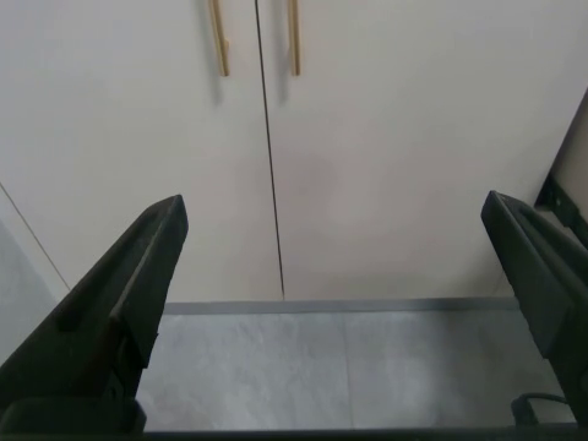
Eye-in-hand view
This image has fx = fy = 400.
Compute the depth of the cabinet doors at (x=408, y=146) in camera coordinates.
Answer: 55.7 cm
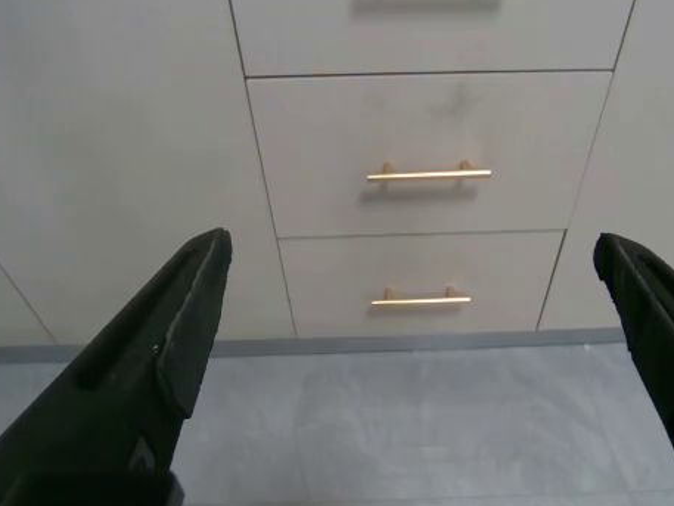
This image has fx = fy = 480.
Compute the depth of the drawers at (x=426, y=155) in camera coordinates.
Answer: 61.3 cm
